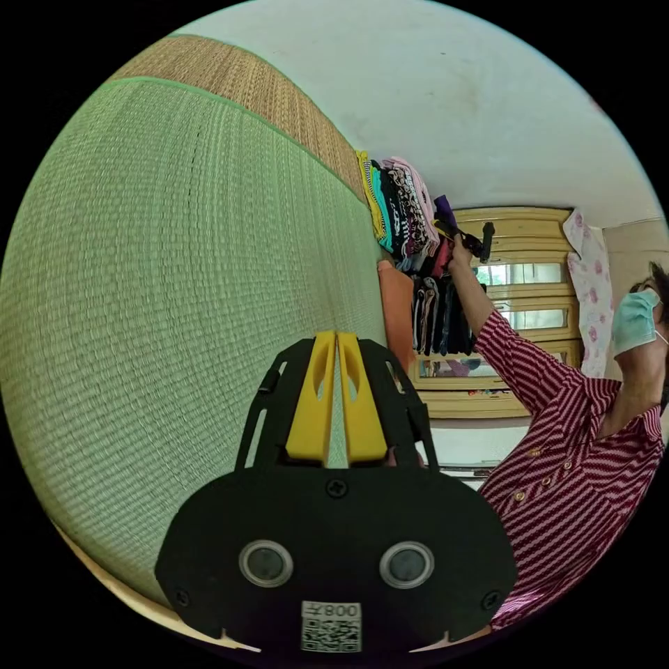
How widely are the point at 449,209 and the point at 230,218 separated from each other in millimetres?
1052

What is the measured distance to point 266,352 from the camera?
0.199 m

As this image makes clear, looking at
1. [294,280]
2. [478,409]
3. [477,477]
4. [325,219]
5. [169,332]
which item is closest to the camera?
[169,332]

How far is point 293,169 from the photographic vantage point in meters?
0.231

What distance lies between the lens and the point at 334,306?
32.7 centimetres

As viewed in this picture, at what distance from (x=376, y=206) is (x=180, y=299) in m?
0.657

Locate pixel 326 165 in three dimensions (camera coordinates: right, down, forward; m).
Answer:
(-0.023, -0.381, 0.322)

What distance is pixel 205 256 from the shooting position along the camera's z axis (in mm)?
135

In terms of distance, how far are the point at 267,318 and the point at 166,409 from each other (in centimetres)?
13.2

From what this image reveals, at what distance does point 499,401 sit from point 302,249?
1.682 m

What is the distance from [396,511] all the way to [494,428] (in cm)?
179.9

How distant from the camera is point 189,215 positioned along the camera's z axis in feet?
0.375

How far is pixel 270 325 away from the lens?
205 millimetres

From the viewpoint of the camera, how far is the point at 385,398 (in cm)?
8.0

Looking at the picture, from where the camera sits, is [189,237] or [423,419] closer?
[423,419]

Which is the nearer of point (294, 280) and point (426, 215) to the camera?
point (294, 280)

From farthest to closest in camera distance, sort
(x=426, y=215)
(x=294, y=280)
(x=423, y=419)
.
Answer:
(x=426, y=215) > (x=294, y=280) > (x=423, y=419)

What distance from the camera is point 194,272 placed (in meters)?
0.127

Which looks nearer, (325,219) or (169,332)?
(169,332)

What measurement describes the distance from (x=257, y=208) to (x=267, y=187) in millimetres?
41

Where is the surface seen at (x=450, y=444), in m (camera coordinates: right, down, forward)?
(0.910, 0.824, 1.281)

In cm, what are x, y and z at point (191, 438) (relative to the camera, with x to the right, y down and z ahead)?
(-11.4, 7.6, 11.7)

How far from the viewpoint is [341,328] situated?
354 mm
